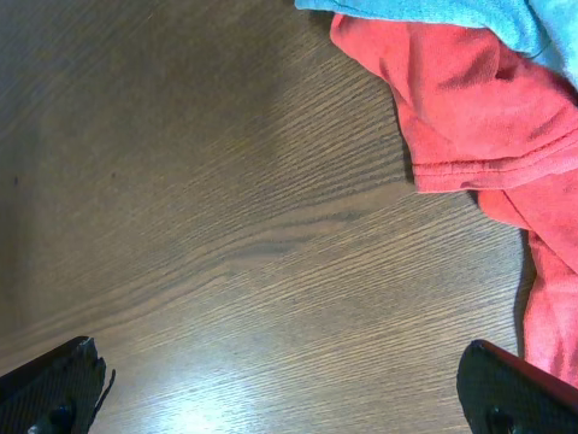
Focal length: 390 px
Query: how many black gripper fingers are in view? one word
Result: Two
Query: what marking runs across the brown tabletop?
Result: Wood grain lines
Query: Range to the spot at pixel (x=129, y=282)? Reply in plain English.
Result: It's about 30.0 cm away.
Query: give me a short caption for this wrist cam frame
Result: Crumpled cloths on a wooden surface
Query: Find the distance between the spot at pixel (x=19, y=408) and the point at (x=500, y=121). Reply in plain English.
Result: Roughly 19.5 cm in a straight line.
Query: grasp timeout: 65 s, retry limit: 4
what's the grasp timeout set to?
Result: 65 s
